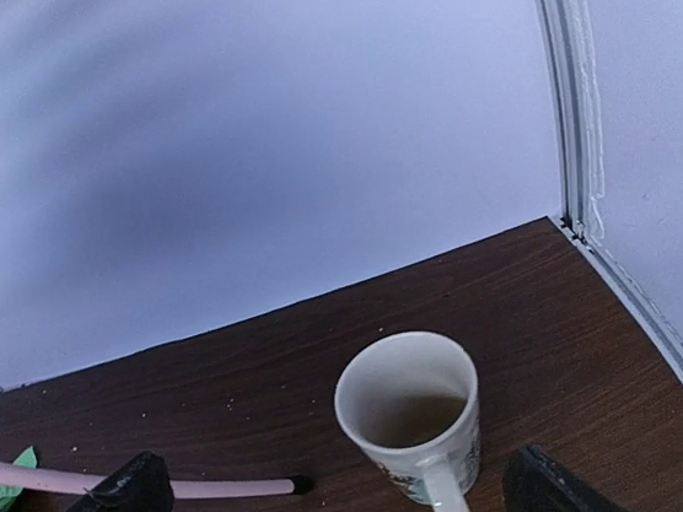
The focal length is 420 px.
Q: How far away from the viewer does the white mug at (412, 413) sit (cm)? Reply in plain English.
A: The distance between the camera and the white mug at (412, 413) comes out to 30.3 centimetres.
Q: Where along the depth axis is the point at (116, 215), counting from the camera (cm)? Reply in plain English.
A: Looking through the camera, the point at (116, 215) is about 48.6 centimetres away.
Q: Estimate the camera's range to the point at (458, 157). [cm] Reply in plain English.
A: The depth of the point at (458, 157) is 48.4 centimetres.
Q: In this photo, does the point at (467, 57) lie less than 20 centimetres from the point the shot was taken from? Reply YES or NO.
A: NO.
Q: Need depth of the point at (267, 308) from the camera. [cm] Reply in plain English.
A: Seen from the camera, the point at (267, 308) lies at a depth of 58.7 centimetres.
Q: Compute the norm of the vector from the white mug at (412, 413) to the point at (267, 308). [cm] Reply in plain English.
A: The straight-line distance between the white mug at (412, 413) and the point at (267, 308) is 32.9 centimetres.
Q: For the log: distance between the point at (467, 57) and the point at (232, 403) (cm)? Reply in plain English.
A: Taking depth into account, the point at (467, 57) and the point at (232, 403) are 48.4 centimetres apart.
